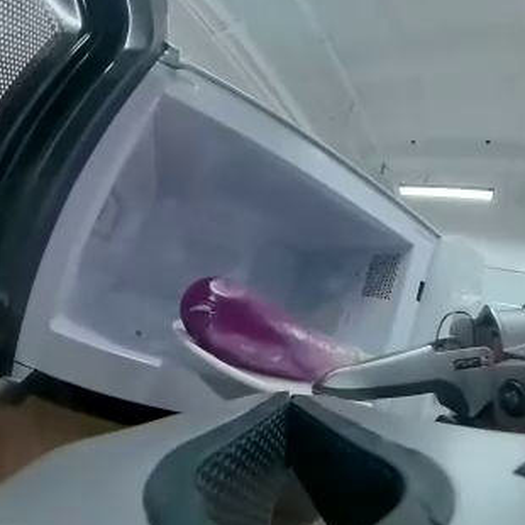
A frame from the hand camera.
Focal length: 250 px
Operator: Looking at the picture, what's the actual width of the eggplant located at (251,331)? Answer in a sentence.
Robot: Side to side, the width of the eggplant located at (251,331) is about 4.3 cm.
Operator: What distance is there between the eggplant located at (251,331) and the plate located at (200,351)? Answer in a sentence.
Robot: The eggplant located at (251,331) and the plate located at (200,351) sit about 3.1 cm from each other.
